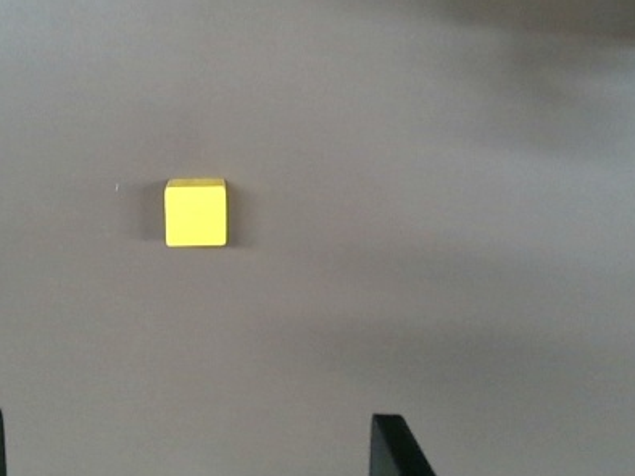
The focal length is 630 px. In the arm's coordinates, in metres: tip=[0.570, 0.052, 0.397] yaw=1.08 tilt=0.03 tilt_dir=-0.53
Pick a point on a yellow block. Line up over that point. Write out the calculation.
Yellow block: at (195, 200)
Going straight down, the gripper lands at: (217, 215)
Gap right in the image ≈ -0.018 m
Gap up in the image ≈ 0.012 m
Image right, in the arm's axes = (cos(yaw), sin(yaw)) = (cos(1.08), sin(1.08)) = (0.471, 0.882)
Image up, in the arm's axes = (-sin(yaw), cos(yaw)) = (-0.882, 0.471)
Move = gap right × image right + gap up × image up = -0.018 × (0.471, 0.882) + 0.012 × (-0.882, 0.471) = (-0.019, -0.010) m
Target = tip + move = (0.570, 0.052) + (-0.019, -0.010) = (0.551, 0.042) m
Distance to move = √((-0.019)² + (-0.010)²) = 0.021 m
Lined up already (within 0.02 m)? 0.021 ≥ 0.02, so no
